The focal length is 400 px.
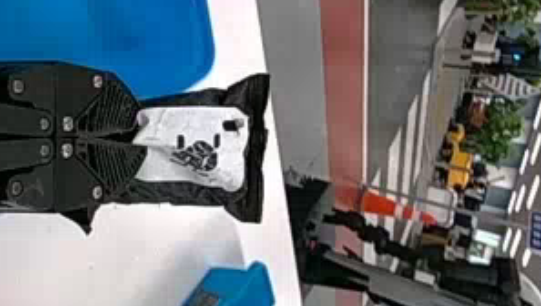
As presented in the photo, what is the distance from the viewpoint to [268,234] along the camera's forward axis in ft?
2.35

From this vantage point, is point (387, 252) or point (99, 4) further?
point (387, 252)

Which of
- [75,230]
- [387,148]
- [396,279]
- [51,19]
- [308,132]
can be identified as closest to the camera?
[51,19]

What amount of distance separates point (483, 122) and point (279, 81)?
10188mm

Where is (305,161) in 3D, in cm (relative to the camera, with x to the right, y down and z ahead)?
(24.0, 5.5, 275.8)

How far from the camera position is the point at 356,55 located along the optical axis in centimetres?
329.7

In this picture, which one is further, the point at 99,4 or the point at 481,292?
the point at 481,292

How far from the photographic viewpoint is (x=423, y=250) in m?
1.83

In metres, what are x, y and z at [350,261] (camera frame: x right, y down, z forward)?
(0.424, 0.574, 2.112)

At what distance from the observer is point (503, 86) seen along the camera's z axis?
10.44 metres

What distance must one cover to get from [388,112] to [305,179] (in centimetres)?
271.1

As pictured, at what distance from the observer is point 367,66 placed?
3.58 meters

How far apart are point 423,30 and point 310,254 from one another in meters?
4.46

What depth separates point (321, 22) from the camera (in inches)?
101.27

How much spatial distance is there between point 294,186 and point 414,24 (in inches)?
143.88

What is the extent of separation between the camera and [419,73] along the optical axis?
589.4 cm

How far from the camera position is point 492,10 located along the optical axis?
768.8cm
